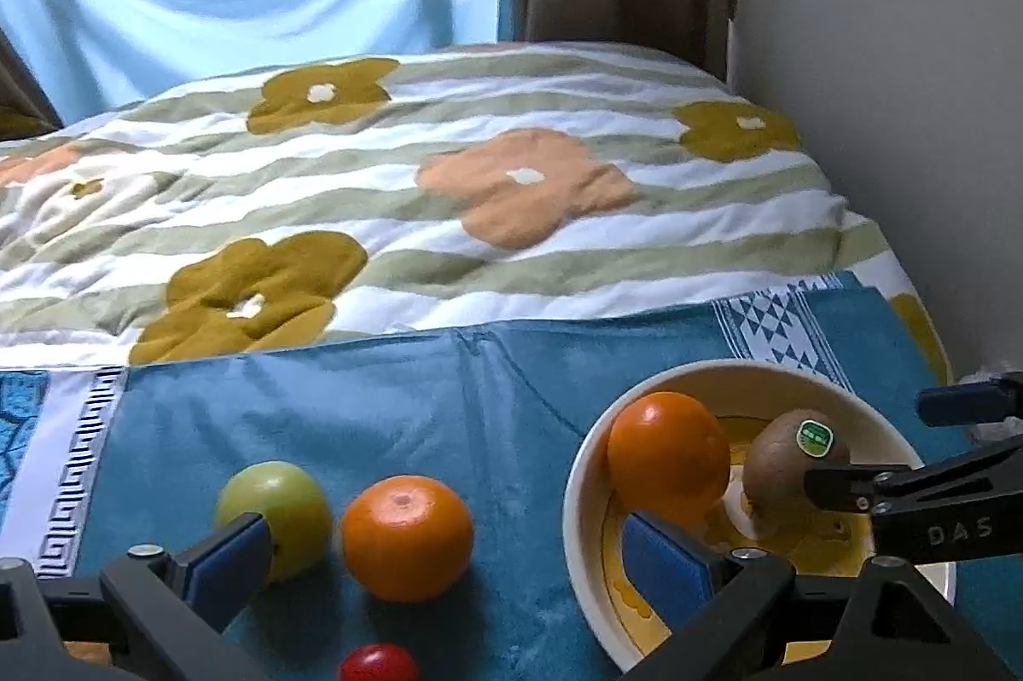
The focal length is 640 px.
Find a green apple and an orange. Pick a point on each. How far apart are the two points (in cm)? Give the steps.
Green apple: pixel (279, 492), depth ≈ 26.8 cm
Orange: pixel (407, 530), depth ≈ 25.7 cm
Difference across the image ≈ 5.8 cm
Depth difference = 26.8 - 25.7 = 1.1 cm
Distance = sqrt(difference across the image^2 + depth difference^2) = sqrt(5.8^2 + 1.1^2) = 5.9 cm
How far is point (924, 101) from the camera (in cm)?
70.2
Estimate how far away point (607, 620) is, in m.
0.232
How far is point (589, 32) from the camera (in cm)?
127.2
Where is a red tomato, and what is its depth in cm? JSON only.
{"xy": [379, 668], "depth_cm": 23.4}
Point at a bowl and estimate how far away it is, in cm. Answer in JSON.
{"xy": [744, 391], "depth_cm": 31.7}
